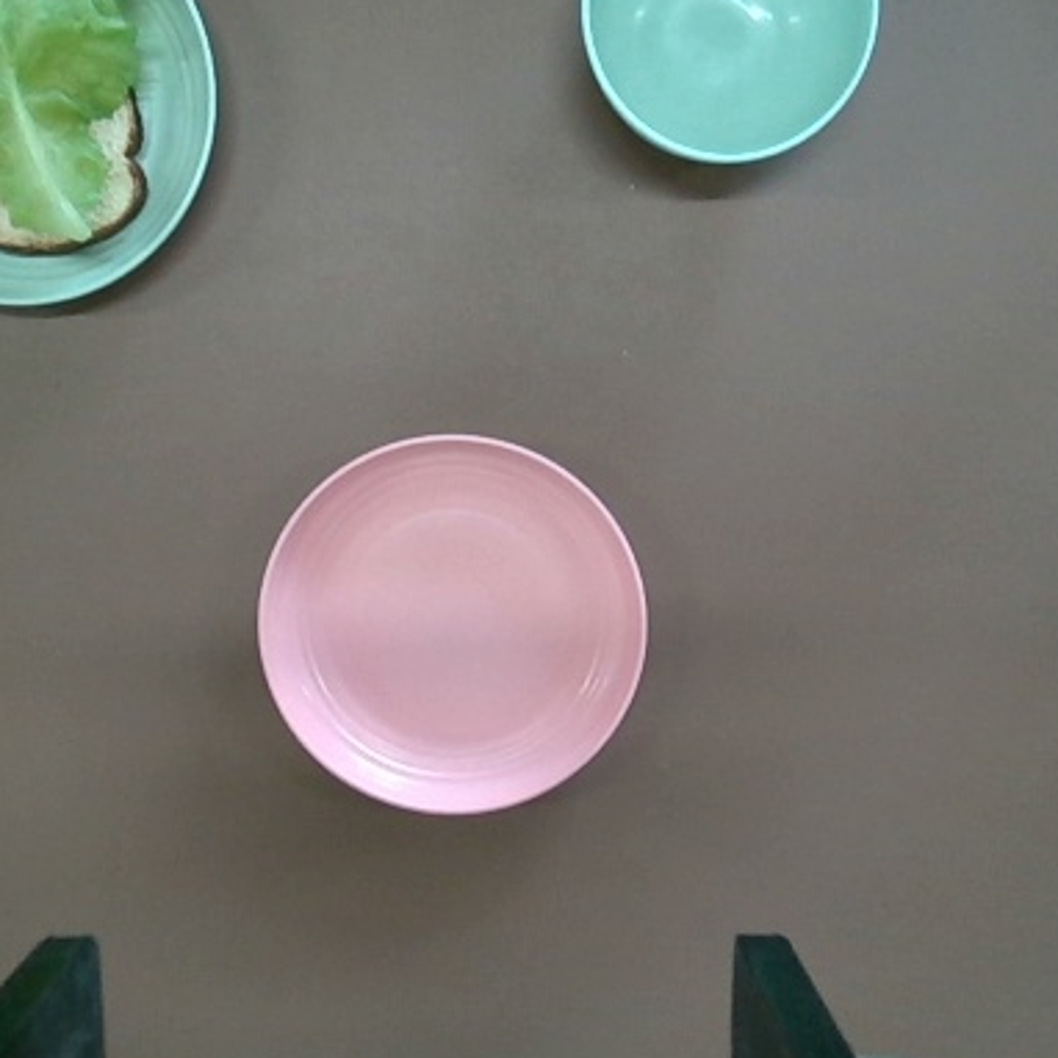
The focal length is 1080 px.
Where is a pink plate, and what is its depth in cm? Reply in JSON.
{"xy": [455, 624], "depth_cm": 56.9}
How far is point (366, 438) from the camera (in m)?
0.559
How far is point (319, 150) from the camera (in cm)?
53.7
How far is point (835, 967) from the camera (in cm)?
59.8
